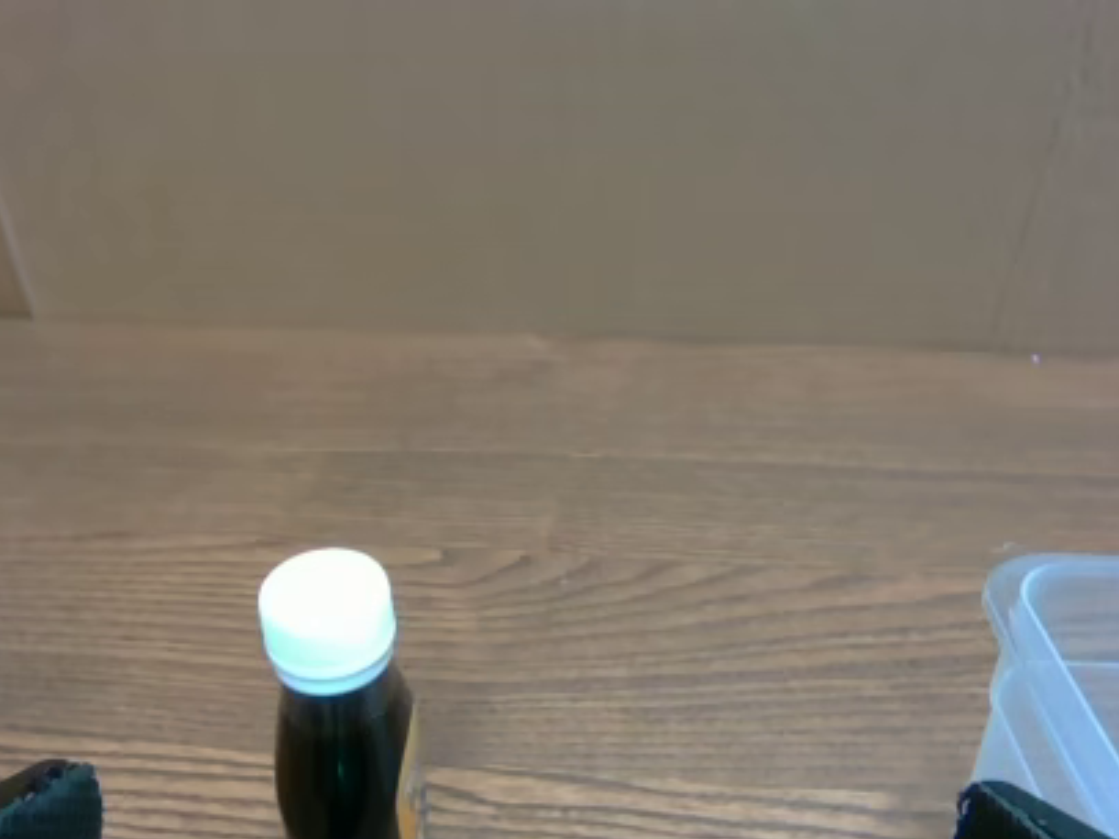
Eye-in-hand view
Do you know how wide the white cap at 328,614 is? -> 2.8 cm
